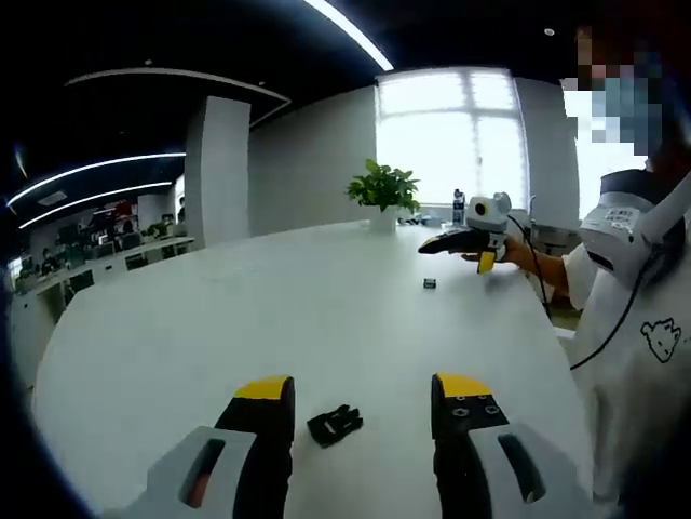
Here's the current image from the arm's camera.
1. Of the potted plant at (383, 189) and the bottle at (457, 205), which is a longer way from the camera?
the bottle
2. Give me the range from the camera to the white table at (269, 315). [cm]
roughly 26.3 cm
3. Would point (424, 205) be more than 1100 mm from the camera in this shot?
yes
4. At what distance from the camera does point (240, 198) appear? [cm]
roughly 257.4 cm
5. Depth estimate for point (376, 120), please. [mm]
roughly 2309 mm
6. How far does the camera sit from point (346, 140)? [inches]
roughly 99.8 in
